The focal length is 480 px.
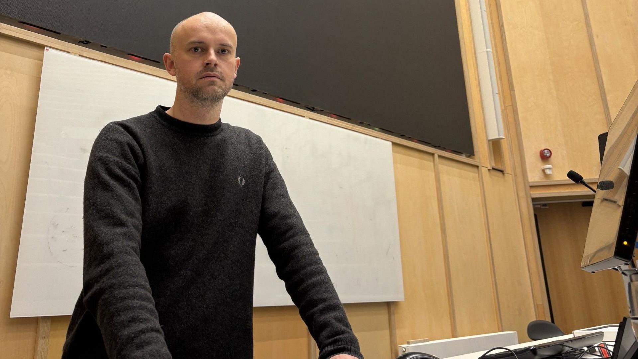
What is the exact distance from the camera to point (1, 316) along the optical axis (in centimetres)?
187

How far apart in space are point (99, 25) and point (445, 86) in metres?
2.96

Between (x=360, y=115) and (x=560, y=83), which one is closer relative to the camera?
(x=360, y=115)

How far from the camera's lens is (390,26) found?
3943mm

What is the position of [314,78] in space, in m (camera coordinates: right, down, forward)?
(-0.03, -0.68, 3.24)

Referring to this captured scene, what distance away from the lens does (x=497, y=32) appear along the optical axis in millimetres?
5328

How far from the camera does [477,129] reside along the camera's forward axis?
4.61 metres

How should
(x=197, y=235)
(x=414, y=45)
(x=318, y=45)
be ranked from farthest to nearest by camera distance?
(x=414, y=45), (x=318, y=45), (x=197, y=235)

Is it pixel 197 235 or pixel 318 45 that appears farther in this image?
pixel 318 45

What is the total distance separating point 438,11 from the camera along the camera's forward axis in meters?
4.52

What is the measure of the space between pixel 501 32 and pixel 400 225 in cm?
294

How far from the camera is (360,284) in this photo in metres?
3.12

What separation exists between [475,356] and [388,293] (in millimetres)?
1716

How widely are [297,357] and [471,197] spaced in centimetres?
227

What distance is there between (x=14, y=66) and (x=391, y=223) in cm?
244

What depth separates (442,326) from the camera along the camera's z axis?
3.66 m

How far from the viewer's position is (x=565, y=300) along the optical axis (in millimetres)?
4914

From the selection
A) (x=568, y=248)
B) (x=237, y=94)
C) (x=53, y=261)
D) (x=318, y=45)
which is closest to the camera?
(x=53, y=261)

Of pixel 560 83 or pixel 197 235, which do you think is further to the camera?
pixel 560 83

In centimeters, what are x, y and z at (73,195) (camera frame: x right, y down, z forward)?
(-106, 7, 209)

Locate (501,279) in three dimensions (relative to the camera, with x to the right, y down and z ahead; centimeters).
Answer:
(162, 88, 429)

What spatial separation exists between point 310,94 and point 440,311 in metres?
1.91

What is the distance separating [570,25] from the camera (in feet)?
17.1
